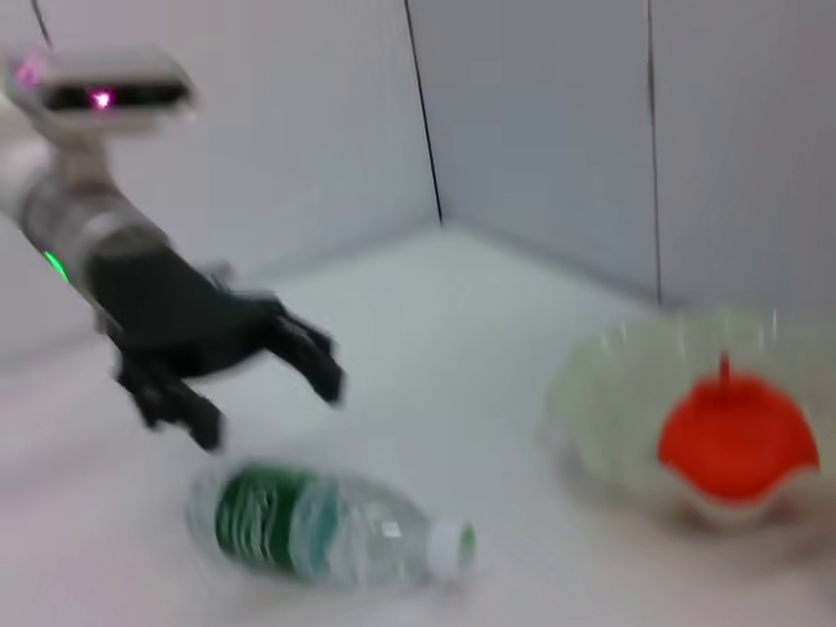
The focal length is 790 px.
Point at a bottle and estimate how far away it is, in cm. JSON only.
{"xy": [329, 529], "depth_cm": 44.8}
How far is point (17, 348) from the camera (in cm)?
85.4
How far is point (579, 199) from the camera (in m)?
0.794
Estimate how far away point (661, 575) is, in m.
0.437
